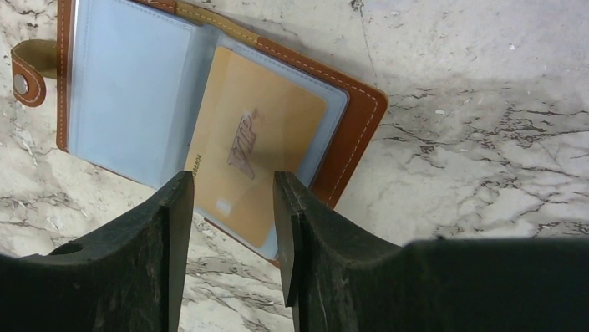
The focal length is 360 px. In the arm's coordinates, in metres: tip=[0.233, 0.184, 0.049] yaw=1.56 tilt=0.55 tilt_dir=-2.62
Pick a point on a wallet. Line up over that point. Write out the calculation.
Wallet: at (190, 97)
Going straight down, the gripper lands at: (246, 159)
Error right in the image ≈ -0.029 m
Error up in the image ≈ 0.024 m
Image right, in the arm's axes = (cos(yaw), sin(yaw)) = (cos(1.56), sin(1.56)) = (0.011, 1.000)
Image up, in the arm's axes = (-sin(yaw), cos(yaw)) = (-1.000, 0.011)
Move = error right × image right + error up × image up = -0.029 × (0.011, 1.000) + 0.024 × (-1.000, 0.011) = (-0.024, -0.029) m
Target = tip + move = (0.233, 0.184) + (-0.024, -0.029) = (0.209, 0.155) m
Length of the move = √((-0.024)² + (-0.029)²) = 0.038 m
Lined up before moving (within 0.02 m)? 0.038 ≥ 0.02, so no
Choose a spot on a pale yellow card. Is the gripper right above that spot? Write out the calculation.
Pale yellow card: at (261, 114)
Going straight down, the gripper lands at: (246, 159)
Error right in the image ≈ 0.007 m
Error up in the image ≈ 0.022 m
Image right, in the arm's axes = (cos(yaw), sin(yaw)) = (cos(1.56), sin(1.56)) = (0.011, 1.000)
Image up, in the arm's axes = (-sin(yaw), cos(yaw)) = (-1.000, 0.011)
Move = error right × image right + error up × image up = 0.007 × (0.011, 1.000) + 0.022 × (-1.000, 0.011) = (-0.022, 0.007) m
Target = tip + move = (0.233, 0.184) + (-0.022, 0.007) = (0.211, 0.191) m
Length of the move = √((-0.022)² + 0.007²) = 0.023 m
Lined up (within 0.02 m)? 0.023 ≥ 0.02, so no
